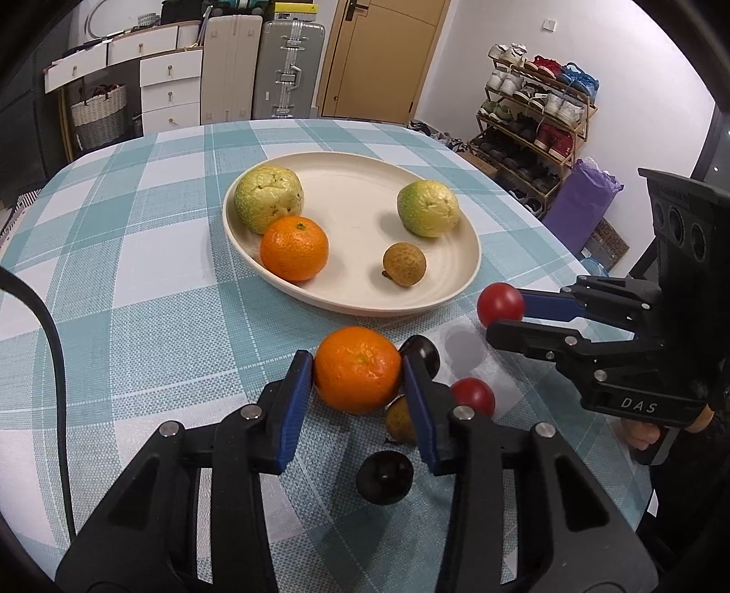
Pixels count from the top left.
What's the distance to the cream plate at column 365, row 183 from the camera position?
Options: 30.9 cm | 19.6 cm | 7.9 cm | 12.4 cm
30.9 cm
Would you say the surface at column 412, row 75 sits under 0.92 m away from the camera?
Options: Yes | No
No
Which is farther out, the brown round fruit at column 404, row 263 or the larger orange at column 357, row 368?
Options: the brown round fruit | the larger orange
the brown round fruit
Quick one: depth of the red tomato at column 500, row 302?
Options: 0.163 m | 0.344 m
0.163 m
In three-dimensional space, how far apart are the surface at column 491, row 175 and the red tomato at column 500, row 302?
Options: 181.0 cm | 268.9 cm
181.0 cm
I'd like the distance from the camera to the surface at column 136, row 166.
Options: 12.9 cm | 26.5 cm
26.5 cm
